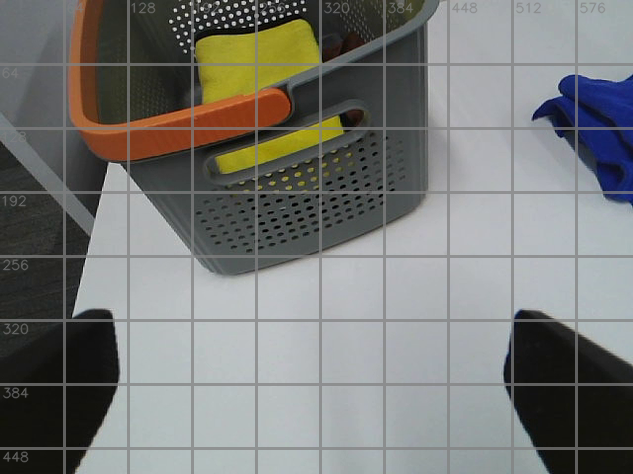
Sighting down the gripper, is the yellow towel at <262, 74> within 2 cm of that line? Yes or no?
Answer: no
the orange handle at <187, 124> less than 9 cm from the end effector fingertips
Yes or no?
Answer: no
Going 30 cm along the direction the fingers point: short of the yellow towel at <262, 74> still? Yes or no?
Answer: yes
